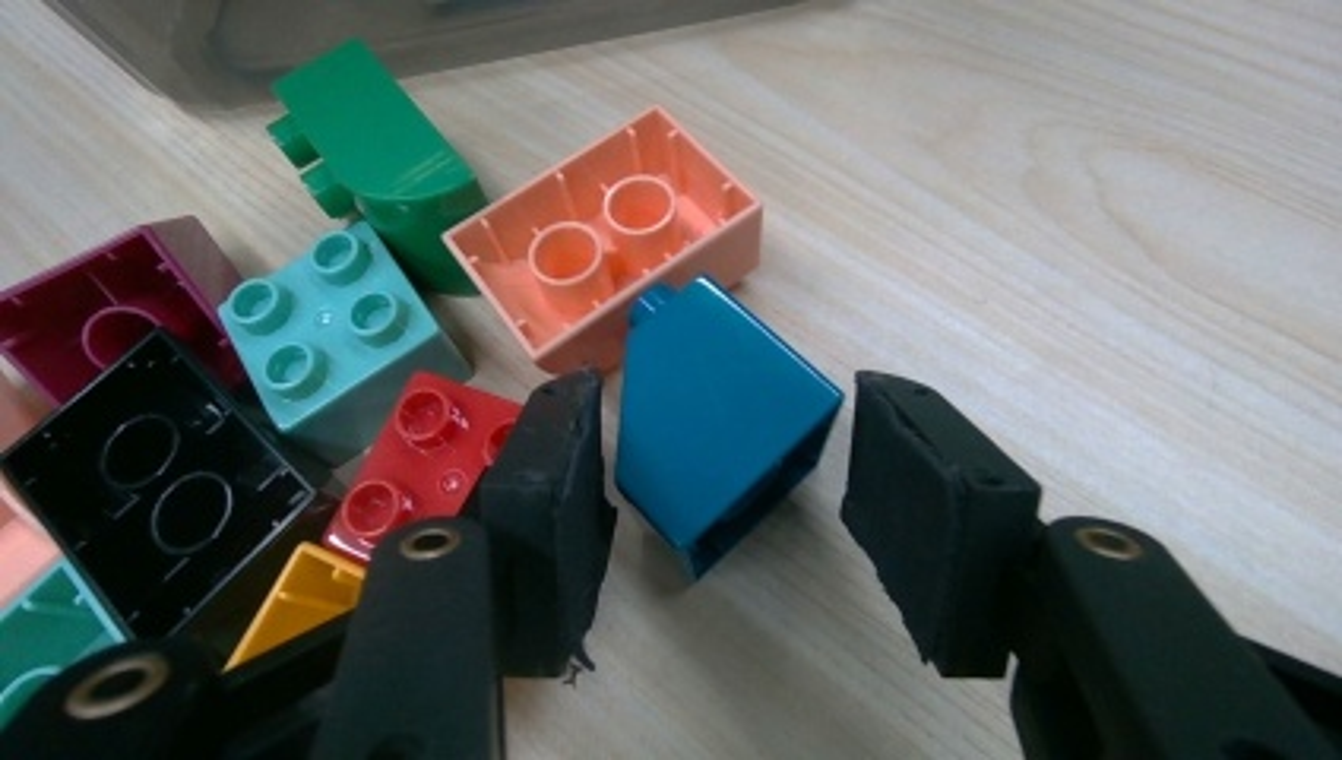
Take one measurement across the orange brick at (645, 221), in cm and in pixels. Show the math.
Physical span ≈ 4.7 cm
Endpoints: (504, 319), (723, 168)
Span in the image = √((723 - 504)² + (319 - 168)²) = 266 px
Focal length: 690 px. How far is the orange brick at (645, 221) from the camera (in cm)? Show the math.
Distance = focal length · physical span / span in the image = 690 · 4.7 / 266 = 12.2 cm
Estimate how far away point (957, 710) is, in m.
0.11
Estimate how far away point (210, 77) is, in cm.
15.7
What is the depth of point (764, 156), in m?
0.15
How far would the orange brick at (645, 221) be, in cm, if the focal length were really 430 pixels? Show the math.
Distance = focal length · physical span / span in the image = 430 · 4.7 / 266 = 7.6 cm
